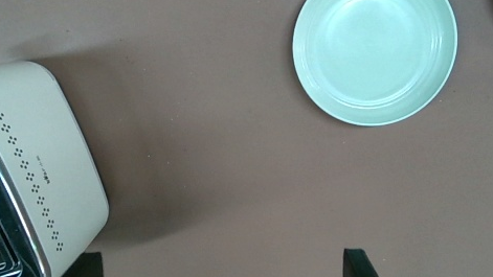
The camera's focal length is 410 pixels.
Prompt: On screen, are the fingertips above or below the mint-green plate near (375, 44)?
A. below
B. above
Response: A

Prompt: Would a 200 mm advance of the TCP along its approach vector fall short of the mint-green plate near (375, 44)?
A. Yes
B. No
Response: A

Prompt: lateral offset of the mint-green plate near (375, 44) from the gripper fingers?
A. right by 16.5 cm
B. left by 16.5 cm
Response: A

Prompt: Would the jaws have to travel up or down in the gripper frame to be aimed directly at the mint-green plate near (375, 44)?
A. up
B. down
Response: A

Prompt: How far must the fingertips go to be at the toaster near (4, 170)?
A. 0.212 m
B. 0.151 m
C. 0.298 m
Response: C

